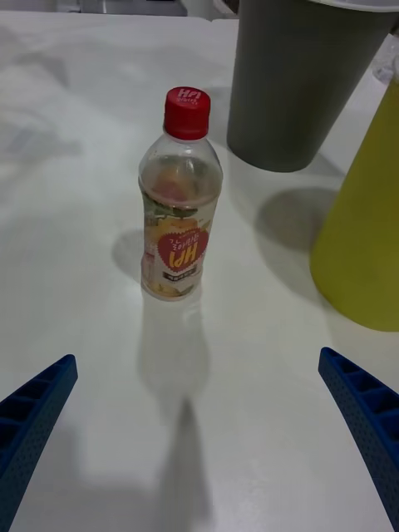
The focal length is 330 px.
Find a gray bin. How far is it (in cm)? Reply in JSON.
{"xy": [291, 75], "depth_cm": 39.9}
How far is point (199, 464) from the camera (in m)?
0.27
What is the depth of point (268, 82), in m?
0.42
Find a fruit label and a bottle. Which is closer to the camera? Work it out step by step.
Fruit label: pixel (174, 248), depth ≈ 28.7 cm
Bottle: pixel (180, 184), depth ≈ 23.9 cm
Depths: 23.9 < 28.7
Closer: bottle
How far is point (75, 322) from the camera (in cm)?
32.7
